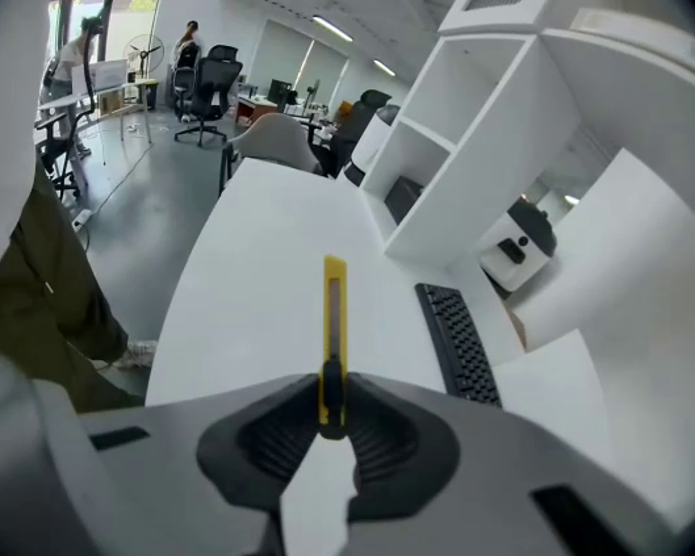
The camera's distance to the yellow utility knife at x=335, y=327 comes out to 11 centimeters.
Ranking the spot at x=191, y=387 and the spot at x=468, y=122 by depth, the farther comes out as the spot at x=468, y=122.
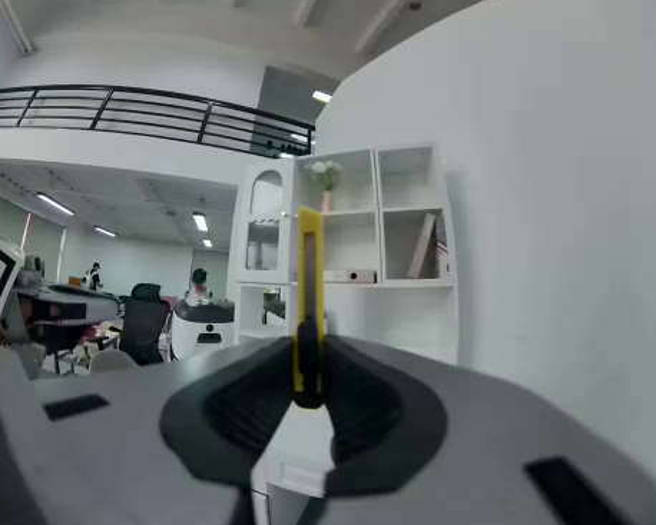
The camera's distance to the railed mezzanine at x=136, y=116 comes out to 183 centimeters.
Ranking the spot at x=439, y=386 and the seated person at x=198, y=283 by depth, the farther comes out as the seated person at x=198, y=283.
